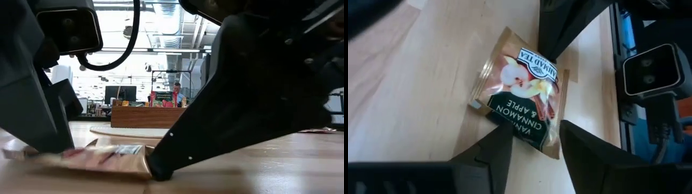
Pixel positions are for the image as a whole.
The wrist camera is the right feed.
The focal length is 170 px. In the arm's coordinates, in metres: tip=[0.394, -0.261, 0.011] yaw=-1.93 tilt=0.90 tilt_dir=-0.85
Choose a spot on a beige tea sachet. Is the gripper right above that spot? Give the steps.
Beige tea sachet: at (523, 92)
Spot straight below the gripper: (537, 129)
Error right in the image ≈ -0.016 m
Error up in the image ≈ 0.019 m
Image right, in the arm's axes = (cos(yaw), sin(yaw)) = (cos(-1.93), sin(-1.93)) = (-0.352, -0.936)
Image up, in the arm's axes = (-sin(yaw), cos(yaw)) = (0.936, -0.352)
Move = error right × image right + error up × image up = -0.016 × (-0.352, -0.936) + 0.019 × (0.936, -0.352) = (0.023, 0.008) m
New position = tip + move = (0.394, -0.261) + (0.023, 0.008) = (0.417, -0.253) m
Length of the move = √(0.023² + 0.008²) = 0.024 m
Lined up (within 0.02 m)? 0.024 ≥ 0.02, so no
